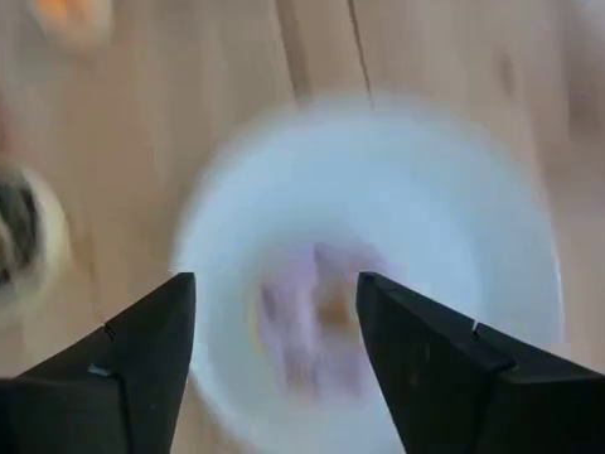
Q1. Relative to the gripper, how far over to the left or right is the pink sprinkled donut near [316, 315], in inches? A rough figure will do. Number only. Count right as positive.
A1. 1

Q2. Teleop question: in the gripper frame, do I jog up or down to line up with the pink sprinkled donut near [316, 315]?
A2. down

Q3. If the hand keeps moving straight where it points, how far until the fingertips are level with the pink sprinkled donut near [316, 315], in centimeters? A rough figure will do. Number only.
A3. 10

